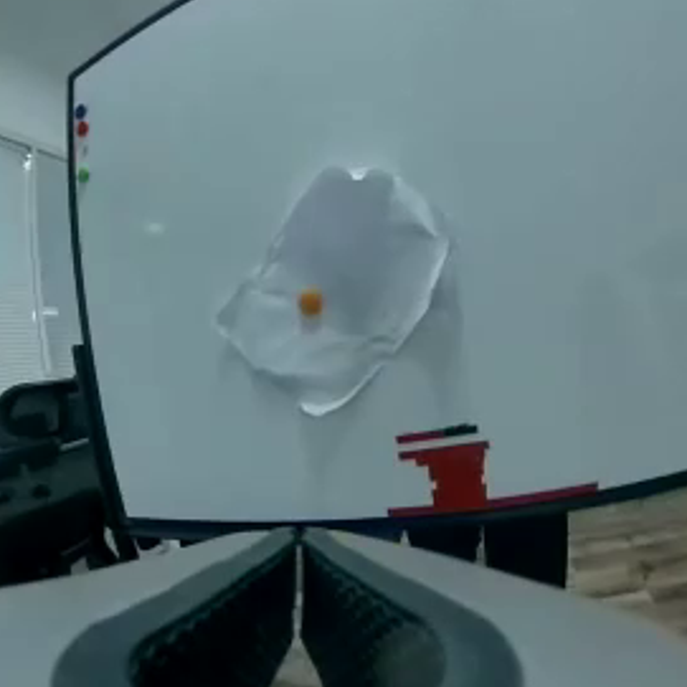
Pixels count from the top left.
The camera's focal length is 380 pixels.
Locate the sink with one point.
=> no sink visible
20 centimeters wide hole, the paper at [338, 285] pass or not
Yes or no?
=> no
